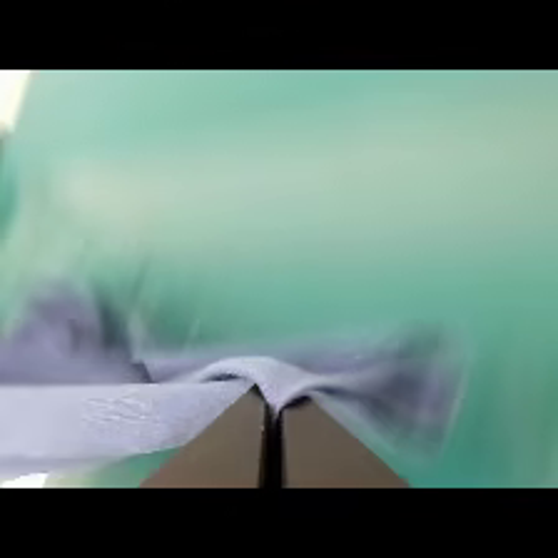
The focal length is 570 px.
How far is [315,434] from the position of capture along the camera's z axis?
0.131 metres

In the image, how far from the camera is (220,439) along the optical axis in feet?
0.406

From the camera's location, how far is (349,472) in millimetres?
111

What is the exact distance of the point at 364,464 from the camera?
0.377 ft

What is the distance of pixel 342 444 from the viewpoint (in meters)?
0.123

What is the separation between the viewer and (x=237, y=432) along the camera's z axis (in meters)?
0.128
